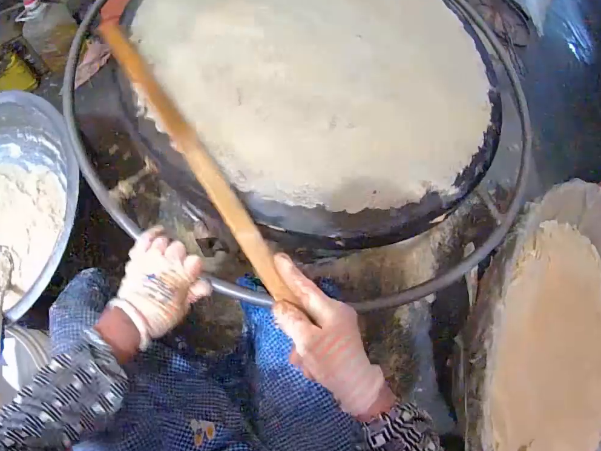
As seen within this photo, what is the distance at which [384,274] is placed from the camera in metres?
0.995

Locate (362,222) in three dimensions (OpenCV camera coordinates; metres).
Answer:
(0.079, -0.005, 0.469)

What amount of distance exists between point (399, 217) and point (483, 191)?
166 mm

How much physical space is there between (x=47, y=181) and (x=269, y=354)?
637 mm

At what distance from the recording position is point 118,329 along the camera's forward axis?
37.4 centimetres

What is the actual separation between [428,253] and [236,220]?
0.760 meters

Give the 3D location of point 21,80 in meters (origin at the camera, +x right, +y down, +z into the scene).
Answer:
(-0.897, -0.541, 0.936)

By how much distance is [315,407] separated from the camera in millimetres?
438

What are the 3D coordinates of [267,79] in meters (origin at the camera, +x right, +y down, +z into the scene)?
(-0.037, -0.204, 0.491)

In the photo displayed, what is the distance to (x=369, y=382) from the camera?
33.1 cm

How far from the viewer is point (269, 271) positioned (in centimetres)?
39.0

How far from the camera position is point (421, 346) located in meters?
0.922

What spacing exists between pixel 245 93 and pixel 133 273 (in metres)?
0.281

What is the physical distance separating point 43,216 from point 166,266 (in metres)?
0.473

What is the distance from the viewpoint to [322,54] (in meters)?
0.513

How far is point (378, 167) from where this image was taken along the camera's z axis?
0.480 metres

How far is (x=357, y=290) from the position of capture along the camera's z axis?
3.250ft
